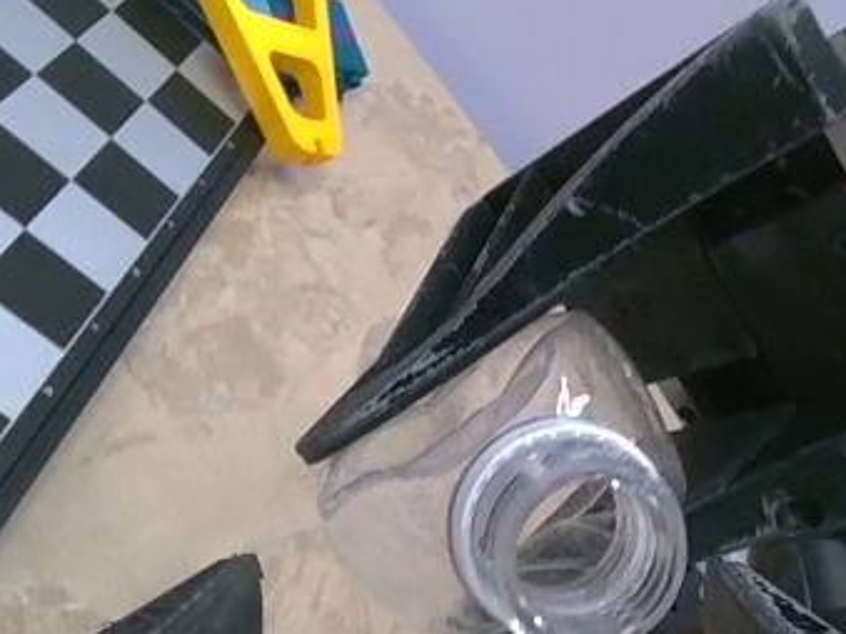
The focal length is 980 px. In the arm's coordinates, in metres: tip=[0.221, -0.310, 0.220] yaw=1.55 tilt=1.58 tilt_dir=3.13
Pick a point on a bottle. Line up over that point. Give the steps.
Bottle: at (512, 505)
Where the gripper would land: (478, 585)
Error right in the picture ≈ -0.016 m, ignoring height (the point only appears right of the landing spot because of the viewpoint)
Error up in the picture ≈ -0.006 m, ignoring height (the point only appears above the landing spot because of the viewpoint)
Picture right, in the arm's axes = (cos(yaw), sin(yaw)) = (cos(1.55), sin(1.55)) = (0.021, 1.000)
Picture up, in the arm's axes = (-sin(yaw), cos(yaw)) = (-1.000, 0.021)
Move = error right · picture right + error up · picture up = -0.016 · (0.021, 1.000) + (-0.006) · (-1.000, 0.021) = (0.006, -0.016) m
Target = tip + move = (0.221, -0.310) + (0.006, -0.016) = (0.227, -0.326) m
Length of the move = √(0.006² + (-0.016)²) = 0.017 m
Already lined up (within 0.02 m)? 0.017 < 0.02, so yes
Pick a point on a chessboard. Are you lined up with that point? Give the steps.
Chessboard: at (8, 128)
Where the gripper would land: (478, 585)
Error right in the picture ≈ -0.089 m
Error up in the picture ≈ 0.245 m
Picture right, in the arm's axes = (cos(yaw), sin(yaw)) = (cos(1.55), sin(1.55)) = (0.021, 1.000)
Picture up, in the arm's axes = (-sin(yaw), cos(yaw)) = (-1.000, 0.021)
Move = error right · picture right + error up · picture up = -0.089 · (0.021, 1.000) + 0.245 · (-1.000, 0.021) = (-0.247, -0.084) m
Target = tip + move = (0.221, -0.310) + (-0.247, -0.084) = (-0.026, -0.394) m
Length of the move = √((-0.247)² + (-0.084)²) = 0.261 m
Lined up (within 0.02 m)? 0.261 ≥ 0.02, so no
